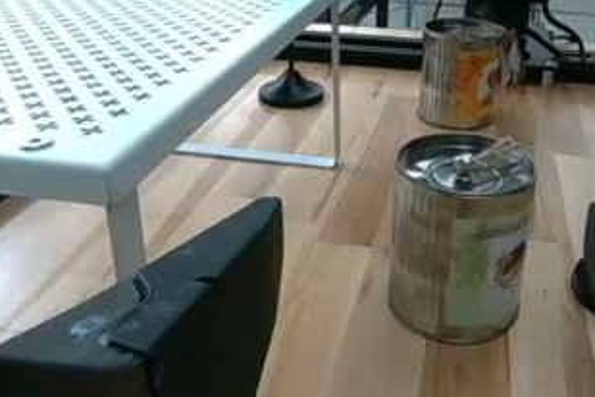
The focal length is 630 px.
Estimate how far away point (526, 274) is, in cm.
38.9
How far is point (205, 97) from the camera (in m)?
0.24
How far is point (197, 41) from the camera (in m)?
0.30
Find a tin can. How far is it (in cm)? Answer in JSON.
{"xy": [463, 224], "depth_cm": 30.3}
